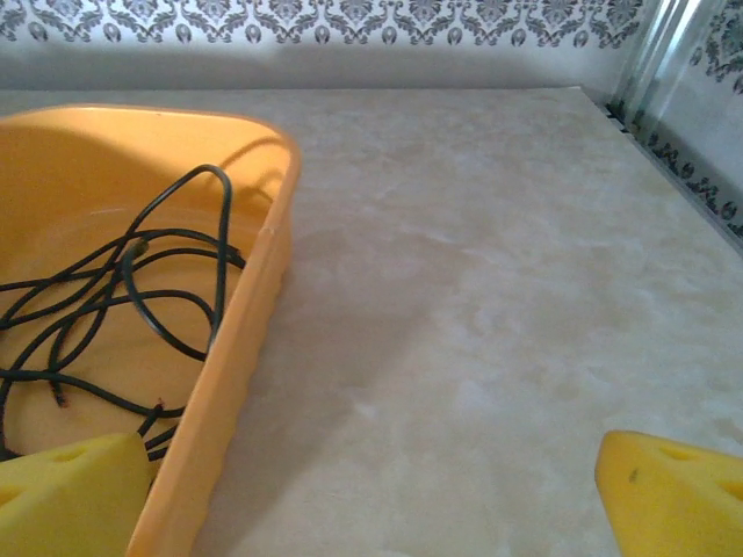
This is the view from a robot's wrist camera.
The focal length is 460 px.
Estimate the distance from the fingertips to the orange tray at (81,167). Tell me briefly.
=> Roughly 241 millimetres.
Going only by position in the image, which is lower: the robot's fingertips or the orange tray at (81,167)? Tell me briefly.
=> In the image, the robot's fingertips appear lower than the orange tray at (81,167).
